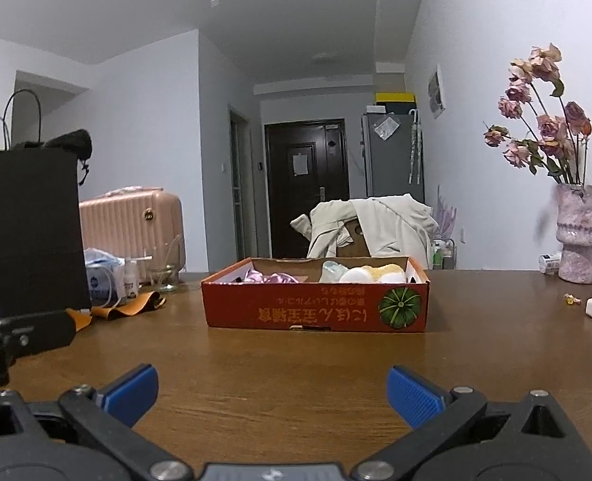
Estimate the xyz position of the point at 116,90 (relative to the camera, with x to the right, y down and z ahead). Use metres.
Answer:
(-1.803, -1.611, 3.061)

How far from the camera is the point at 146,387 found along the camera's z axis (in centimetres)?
11.1

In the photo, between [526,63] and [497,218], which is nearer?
[526,63]

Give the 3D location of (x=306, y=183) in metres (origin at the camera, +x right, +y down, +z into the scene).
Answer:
(0.151, -0.834, 5.090)

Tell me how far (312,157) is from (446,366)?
4.880 meters

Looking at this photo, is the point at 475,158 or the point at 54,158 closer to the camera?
the point at 54,158

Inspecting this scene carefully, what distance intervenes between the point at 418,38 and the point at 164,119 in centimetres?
240.9

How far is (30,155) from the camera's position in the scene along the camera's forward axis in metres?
0.468

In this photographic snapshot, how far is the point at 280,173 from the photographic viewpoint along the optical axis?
16.855 ft

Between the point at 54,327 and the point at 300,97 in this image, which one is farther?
the point at 300,97

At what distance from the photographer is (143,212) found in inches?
32.15

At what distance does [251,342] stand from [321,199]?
4.688 m

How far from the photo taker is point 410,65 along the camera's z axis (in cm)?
311.1

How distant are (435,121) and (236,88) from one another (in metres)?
2.511

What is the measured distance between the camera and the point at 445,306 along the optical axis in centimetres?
56.6

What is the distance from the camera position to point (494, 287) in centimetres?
67.2

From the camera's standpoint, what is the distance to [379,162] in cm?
323.6

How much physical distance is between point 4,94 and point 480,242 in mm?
3668

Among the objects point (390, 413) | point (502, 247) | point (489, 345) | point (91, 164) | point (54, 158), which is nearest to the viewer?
point (390, 413)

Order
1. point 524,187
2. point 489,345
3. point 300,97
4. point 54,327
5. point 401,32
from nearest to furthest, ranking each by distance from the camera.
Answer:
point 54,327 → point 489,345 → point 524,187 → point 401,32 → point 300,97

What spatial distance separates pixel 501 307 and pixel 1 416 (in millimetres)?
654

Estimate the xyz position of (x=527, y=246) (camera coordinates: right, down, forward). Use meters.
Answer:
(0.876, -0.007, 1.124)

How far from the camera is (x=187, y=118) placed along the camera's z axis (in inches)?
117.77
